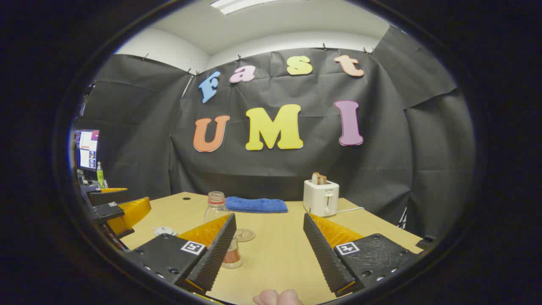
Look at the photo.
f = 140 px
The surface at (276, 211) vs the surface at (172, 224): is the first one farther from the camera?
Yep

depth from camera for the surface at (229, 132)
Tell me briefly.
Along the camera's viewing axis, the surface at (229, 132) is 0.913 metres out.

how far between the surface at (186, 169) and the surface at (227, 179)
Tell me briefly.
A string stretched from the surface at (186, 169) to the surface at (227, 179) would measure 0.429 metres.

